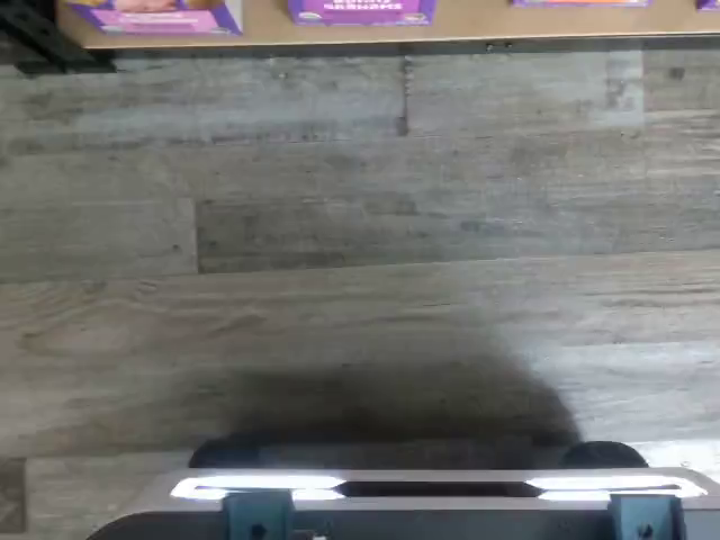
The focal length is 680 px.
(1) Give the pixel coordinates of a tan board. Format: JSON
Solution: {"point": [473, 34]}
